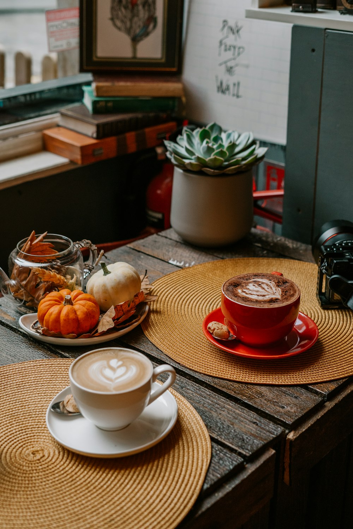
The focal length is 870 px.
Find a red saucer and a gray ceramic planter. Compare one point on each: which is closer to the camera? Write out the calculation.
Red saucer: pixel (270, 352), depth ≈ 117.0 cm
Gray ceramic planter: pixel (211, 207), depth ≈ 147.7 cm
Compare the depths: 117.0 < 147.7
Closer: red saucer
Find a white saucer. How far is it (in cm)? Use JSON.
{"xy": [117, 439], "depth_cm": 100.4}
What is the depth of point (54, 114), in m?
2.016
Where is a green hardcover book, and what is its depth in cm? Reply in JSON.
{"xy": [128, 103], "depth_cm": 192.4}
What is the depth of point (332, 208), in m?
1.552
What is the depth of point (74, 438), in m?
1.007
